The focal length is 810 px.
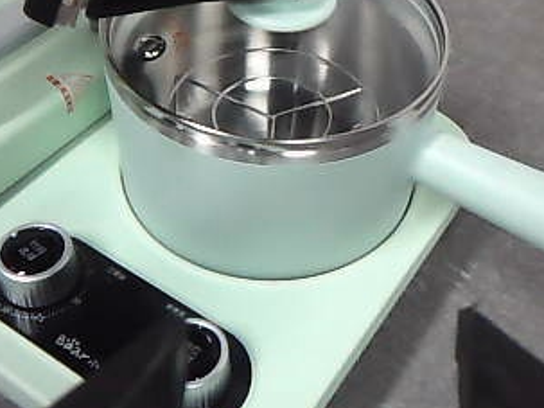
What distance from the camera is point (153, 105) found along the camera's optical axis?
0.32 metres

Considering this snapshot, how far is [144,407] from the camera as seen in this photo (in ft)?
0.33

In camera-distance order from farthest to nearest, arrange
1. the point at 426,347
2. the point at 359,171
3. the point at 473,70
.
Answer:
1. the point at 473,70
2. the point at 426,347
3. the point at 359,171

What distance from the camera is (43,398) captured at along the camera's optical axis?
33.7cm

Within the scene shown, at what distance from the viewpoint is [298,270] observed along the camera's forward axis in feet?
1.23

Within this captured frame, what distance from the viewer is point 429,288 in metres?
0.45

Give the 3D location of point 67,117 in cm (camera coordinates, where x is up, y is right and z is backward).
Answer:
(4.4, -10.4, -41.8)

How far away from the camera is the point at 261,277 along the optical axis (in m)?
0.38

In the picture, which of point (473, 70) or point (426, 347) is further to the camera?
point (473, 70)

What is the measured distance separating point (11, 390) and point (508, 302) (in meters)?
0.26

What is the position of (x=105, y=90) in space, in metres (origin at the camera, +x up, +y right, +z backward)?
(0.060, -0.088, -0.432)

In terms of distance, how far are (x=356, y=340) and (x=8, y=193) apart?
18.4 centimetres

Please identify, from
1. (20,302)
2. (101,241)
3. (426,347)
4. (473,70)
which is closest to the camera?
(20,302)

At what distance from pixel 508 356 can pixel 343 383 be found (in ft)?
1.02

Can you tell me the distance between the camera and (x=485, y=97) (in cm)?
55.5

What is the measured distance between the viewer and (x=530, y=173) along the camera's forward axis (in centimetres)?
34.5

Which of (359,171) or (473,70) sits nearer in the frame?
(359,171)

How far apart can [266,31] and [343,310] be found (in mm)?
130

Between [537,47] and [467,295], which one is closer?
[467,295]

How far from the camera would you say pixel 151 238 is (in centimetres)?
39.2

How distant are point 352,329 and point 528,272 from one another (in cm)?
14.5

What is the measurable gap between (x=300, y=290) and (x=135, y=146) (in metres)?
0.10

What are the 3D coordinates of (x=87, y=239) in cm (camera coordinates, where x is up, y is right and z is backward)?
(-1.7, -8.7, -38.9)
